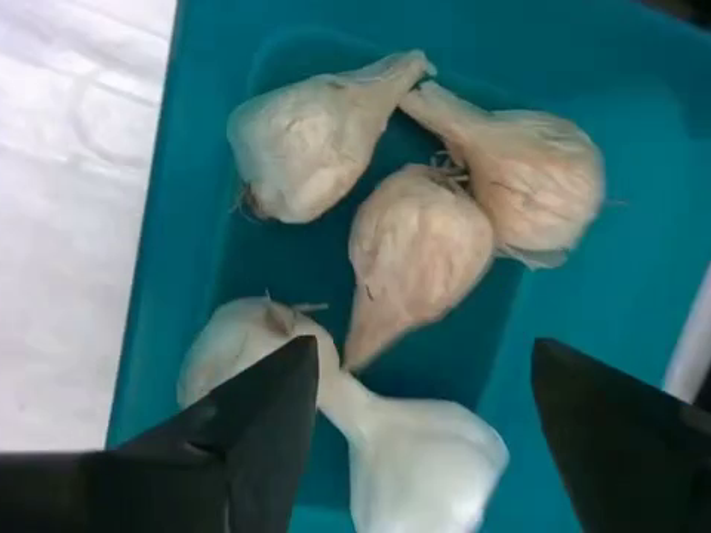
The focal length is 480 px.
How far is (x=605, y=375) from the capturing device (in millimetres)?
80

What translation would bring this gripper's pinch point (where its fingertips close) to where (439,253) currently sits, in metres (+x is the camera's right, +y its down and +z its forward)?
(0.003, -0.022, 0.001)

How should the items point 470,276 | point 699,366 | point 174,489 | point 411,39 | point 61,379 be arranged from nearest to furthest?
point 174,489 < point 470,276 < point 411,39 < point 61,379 < point 699,366

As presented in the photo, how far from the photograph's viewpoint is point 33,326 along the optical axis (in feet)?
0.51

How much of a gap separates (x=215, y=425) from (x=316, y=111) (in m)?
0.08

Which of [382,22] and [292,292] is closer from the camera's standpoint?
[382,22]

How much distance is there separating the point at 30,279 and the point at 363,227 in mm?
110

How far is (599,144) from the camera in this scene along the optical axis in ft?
0.43

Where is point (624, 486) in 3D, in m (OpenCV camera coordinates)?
(0.040, 0.033, 0.069)

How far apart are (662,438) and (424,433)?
0.08 meters

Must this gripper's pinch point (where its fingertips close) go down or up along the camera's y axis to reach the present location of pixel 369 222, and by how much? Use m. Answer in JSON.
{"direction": "up", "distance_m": 0.029}

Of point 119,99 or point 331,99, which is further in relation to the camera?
point 119,99

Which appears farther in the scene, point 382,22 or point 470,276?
point 382,22

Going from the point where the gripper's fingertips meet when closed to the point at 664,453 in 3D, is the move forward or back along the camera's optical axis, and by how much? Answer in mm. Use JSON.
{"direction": "back", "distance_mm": 48}

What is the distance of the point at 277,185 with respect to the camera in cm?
11.8

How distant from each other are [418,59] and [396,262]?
0.224 ft

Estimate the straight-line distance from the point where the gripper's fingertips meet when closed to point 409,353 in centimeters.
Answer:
6.7

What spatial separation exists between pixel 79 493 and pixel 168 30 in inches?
5.52

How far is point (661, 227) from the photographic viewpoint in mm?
123

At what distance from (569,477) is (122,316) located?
138 mm

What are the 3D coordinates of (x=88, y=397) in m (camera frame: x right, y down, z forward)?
(-0.088, 0.043, 0.163)

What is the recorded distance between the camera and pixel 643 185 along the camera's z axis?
12.7cm

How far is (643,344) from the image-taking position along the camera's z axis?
4.91 inches

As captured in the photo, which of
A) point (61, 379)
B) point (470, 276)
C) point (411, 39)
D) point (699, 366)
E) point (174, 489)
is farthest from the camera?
point (699, 366)

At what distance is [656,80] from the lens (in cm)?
11.0

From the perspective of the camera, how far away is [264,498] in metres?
0.07

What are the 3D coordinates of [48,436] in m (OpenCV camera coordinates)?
(-0.102, 0.056, 0.164)
